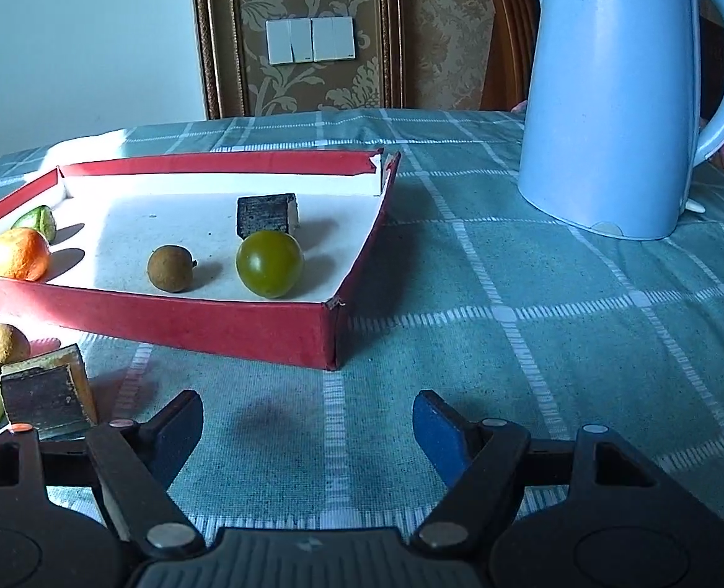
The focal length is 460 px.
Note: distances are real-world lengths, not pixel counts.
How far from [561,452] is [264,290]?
0.17 metres

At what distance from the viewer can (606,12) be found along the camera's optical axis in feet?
0.80

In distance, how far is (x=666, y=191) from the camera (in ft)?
0.95

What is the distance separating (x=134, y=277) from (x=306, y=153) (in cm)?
15.7

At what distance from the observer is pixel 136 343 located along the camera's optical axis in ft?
0.69

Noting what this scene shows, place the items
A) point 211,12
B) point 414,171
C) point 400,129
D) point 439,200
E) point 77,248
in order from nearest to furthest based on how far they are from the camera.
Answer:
point 77,248 → point 439,200 → point 414,171 → point 400,129 → point 211,12

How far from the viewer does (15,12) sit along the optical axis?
0.59 m

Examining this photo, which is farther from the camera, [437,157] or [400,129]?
[400,129]

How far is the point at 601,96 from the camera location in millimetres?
273

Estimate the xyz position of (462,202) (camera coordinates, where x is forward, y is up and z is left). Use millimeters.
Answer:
(347, 70, -78)

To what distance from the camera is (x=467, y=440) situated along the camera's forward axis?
0.328 ft

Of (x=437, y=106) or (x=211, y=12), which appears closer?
(x=211, y=12)

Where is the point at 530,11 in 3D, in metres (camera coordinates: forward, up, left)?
(0.861, 0.631, -0.402)

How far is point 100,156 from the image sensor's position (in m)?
0.50

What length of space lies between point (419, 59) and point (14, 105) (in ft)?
2.90

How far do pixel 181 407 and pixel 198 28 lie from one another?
81.5cm

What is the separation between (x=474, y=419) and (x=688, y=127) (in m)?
0.28

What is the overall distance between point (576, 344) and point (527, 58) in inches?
35.70

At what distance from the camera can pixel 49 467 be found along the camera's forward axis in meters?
0.07

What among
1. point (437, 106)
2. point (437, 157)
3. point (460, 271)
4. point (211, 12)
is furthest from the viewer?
point (437, 106)

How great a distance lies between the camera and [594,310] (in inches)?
9.11

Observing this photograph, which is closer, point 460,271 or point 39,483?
point 39,483

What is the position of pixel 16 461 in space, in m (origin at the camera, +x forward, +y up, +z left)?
(0.069, -0.035, 0.068)
